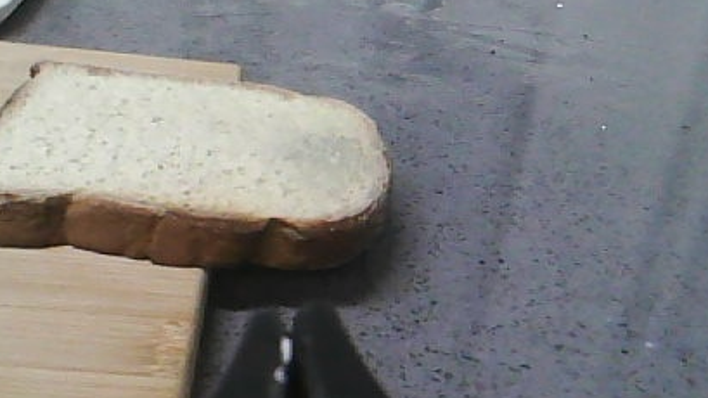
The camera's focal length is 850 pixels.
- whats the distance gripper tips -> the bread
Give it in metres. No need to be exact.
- 0.17 m
